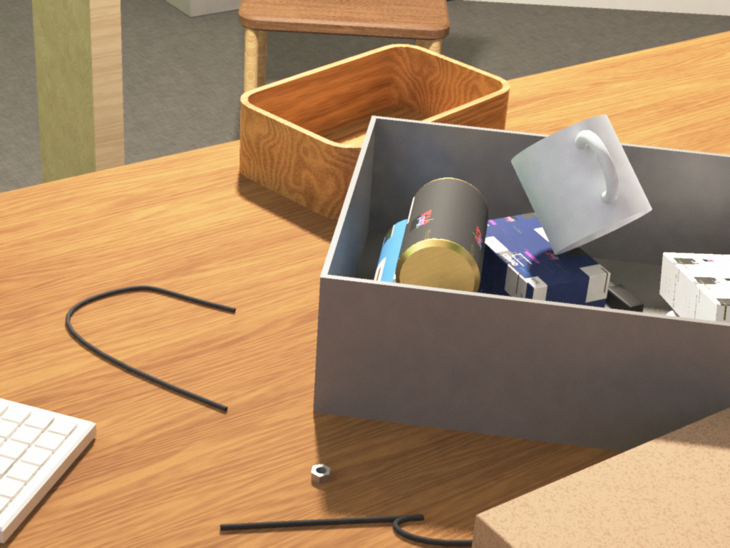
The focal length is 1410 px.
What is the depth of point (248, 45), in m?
2.91
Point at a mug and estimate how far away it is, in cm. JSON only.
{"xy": [580, 183], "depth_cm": 111.6}
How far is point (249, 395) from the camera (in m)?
1.10
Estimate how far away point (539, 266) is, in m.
1.16
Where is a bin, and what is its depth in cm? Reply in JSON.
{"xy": [348, 113], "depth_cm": 154.5}
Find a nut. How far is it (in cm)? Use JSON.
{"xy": [321, 474], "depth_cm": 100.6}
